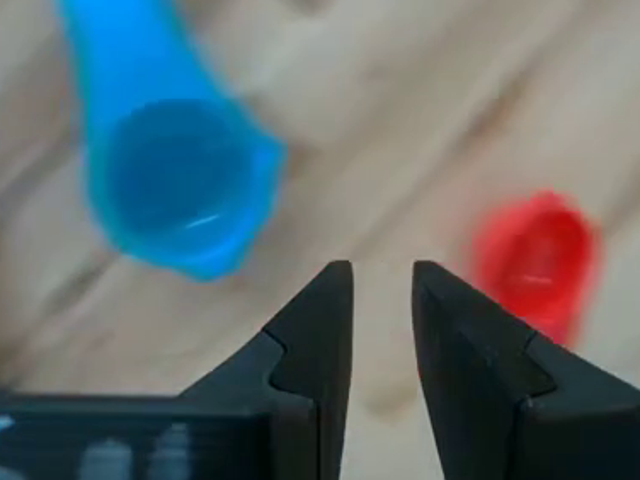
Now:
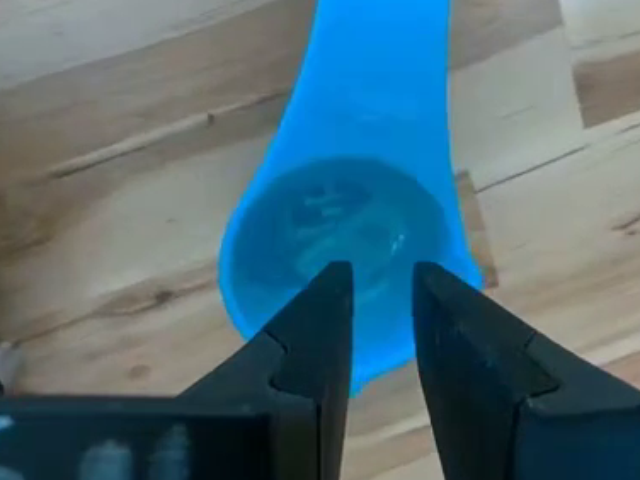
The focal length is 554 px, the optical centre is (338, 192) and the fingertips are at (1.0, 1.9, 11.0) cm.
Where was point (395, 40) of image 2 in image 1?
[133, 20]
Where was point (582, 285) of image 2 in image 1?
[370, 127]
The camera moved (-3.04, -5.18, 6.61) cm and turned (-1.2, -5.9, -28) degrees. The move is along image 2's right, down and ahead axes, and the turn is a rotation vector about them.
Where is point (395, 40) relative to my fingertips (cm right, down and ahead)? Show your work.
In image 1: (133, 20)
Lens distortion: small
Corrected for the turn = (133, 20) rotated by (1.2, 5.9, 28) degrees = (297, -50)
Disparity in x = 297 - 395 = -98 px
Pixels from centre = 297 - 338 = -41 px
Depth = (focal length * move right - pixels from centre * move ahead) / disparity = (554 * (-3.04) - (-41) * 6.61) / (-98) = (-1684.16 - (-271.01)) / (-98) = -1413.15 / (-98) = 14.4 cm
Right of the camera = (x - centre x) * depth / focal length = (395 - 338) * 14.4 / 554 = 1.5 cm
Down from the camera = (y - centre y) * depth / focal length = (40 - 192) * 14.4 / 554 = -4.0 cm
Offset = (right, down, depth) - fingertips = (1.5, -4.0, 14.4) - (1.0, 1.9, 11.0) = (0.5, -5.9, 3.4) cm
Would the fingertips close on that exact spot? no
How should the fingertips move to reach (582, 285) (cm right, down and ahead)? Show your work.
In image 1: (370, 127)
Lens distortion: small
Corrected for the turn = (370, 127) rotated by (1.2, 5.9, 28) degrees = (456, 152)
Disparity in y = 152 - 285 = -133 px
Pixels from centre = 152 - 192 = -40 px
Depth = (focal length * move down - pixels from centre * move ahead) / disparity = (554 * (-5.18) - (-40) * 6.61) / (-133) = (-2869.72 - (-264.4)) / (-133) = -2605.32 / (-133) = 19.6 cm
Right of the camera = (x - centre x) * depth / focal length = (582 - 338) * 19.6 / 554 = 8.6 cm
Down from the camera = (y - centre y) * depth / focal length = (285 - 192) * 19.6 / 554 = 3.3 cm
Offset = (right, down, depth) - fingertips = (8.6, 3.3, 19.6) - (1.0, 1.9, 11.0) = (7.6, 1.4, 8.6) cm
Would the fingertips close on that exact spot? no
